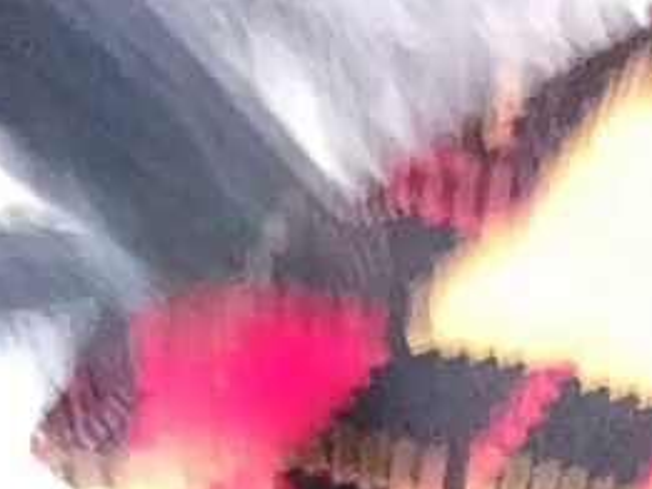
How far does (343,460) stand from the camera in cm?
9.3

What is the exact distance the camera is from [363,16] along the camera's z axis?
96 millimetres

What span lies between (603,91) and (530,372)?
31mm

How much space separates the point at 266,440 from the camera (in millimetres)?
91

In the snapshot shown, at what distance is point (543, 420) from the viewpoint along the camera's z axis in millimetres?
89

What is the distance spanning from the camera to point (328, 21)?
0.318 ft

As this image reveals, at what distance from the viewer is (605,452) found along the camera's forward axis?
0.288 feet

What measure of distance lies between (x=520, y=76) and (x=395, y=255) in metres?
0.02

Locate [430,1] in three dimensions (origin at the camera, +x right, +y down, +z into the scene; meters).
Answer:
(0.012, -0.028, 0.095)

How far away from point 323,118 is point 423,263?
0.067ft

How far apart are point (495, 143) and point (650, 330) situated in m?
0.03

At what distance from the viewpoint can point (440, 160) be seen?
0.301 feet

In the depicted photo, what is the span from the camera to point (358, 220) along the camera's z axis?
0.307 ft

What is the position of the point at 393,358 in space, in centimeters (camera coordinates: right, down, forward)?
(0.7, 1.2, 9.3)

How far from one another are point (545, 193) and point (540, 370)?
0.74 inches

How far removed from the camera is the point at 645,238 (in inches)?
3.38

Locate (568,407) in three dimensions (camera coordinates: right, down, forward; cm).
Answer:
(2.6, 1.8, 8.8)
